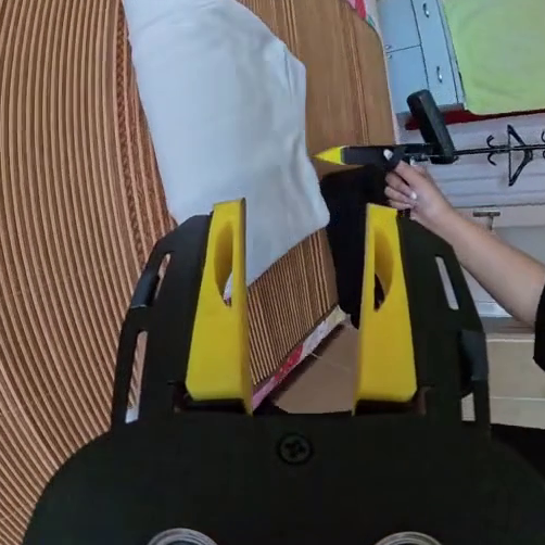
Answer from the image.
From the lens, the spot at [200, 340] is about 80 mm away.
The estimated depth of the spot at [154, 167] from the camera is 303 mm.
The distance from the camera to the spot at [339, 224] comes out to 608 mm.
